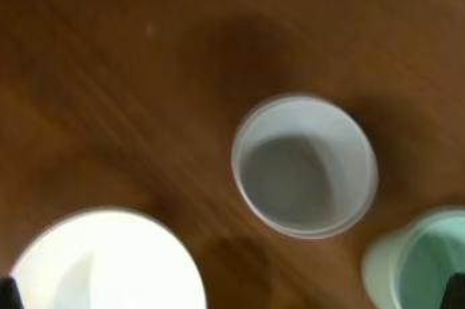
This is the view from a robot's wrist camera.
If an object sitting exactly at the photo's centre swapped places with the cup, which way would that object move, right or left? right
When adding a border on one side to centre the cup, which side is left without a border, left or right? left
